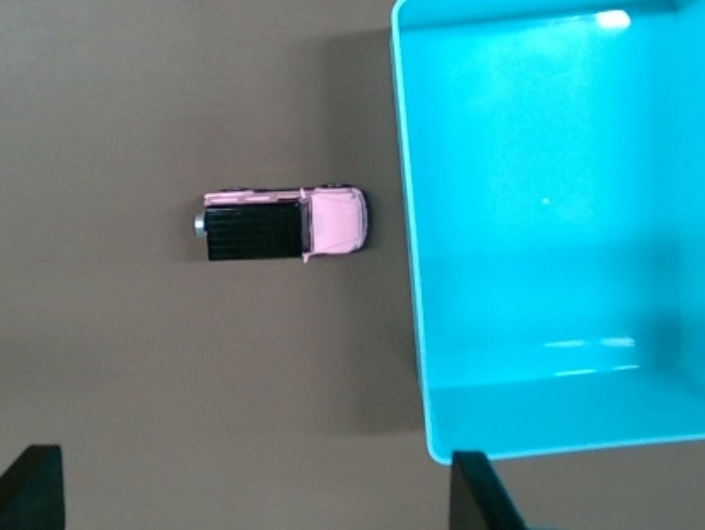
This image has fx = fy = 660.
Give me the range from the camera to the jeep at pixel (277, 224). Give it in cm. 49.2 centimetres from the camera.
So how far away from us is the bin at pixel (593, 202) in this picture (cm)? The depth is 53.9 centimetres.
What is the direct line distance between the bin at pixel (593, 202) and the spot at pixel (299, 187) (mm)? Best guess: 235 millimetres.
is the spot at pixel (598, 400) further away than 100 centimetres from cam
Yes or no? no
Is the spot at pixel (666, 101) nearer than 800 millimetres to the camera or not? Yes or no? yes
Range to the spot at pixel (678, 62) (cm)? Close to 49.9 centimetres.
